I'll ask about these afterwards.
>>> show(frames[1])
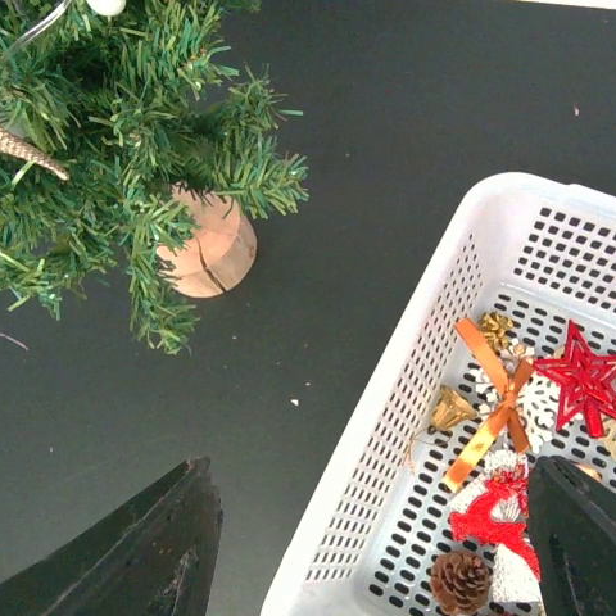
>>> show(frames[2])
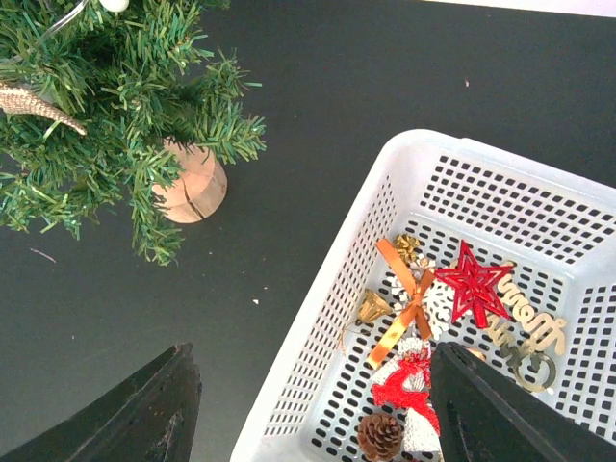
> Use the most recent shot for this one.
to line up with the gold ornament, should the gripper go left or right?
right
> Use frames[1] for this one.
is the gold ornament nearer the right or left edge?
right
